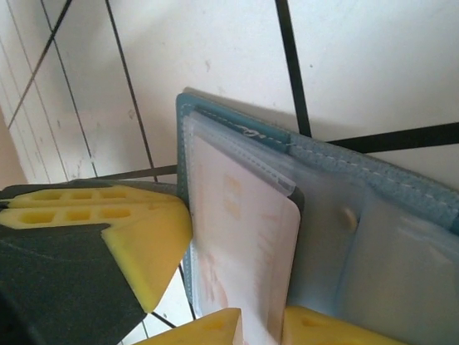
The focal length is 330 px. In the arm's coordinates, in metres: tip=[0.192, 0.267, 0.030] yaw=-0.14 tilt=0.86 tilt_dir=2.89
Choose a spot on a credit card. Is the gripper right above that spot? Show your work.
Credit card: pixel (241, 224)
Going straight down, the gripper lands at: (274, 315)
Gap right in the picture ≈ -0.015 m
Gap up in the picture ≈ 0.024 m
Picture right, in the arm's axes = (cos(yaw), sin(yaw)) = (cos(-0.14), sin(-0.14)) = (0.990, -0.140)
Picture up, in the arm's axes = (-sin(yaw), cos(yaw)) = (0.140, 0.990)
Move = gap right · picture right + gap up · picture up = -0.015 · (0.990, -0.140) + 0.024 · (0.140, 0.990) = (-0.011, 0.026) m
Target = tip + move = (0.192, 0.267) + (-0.011, 0.026) = (0.181, 0.293) m
Length of the move = √((-0.011)² + 0.026²) = 0.028 m
Lined up (within 0.02 m)? 0.028 ≥ 0.02, so no
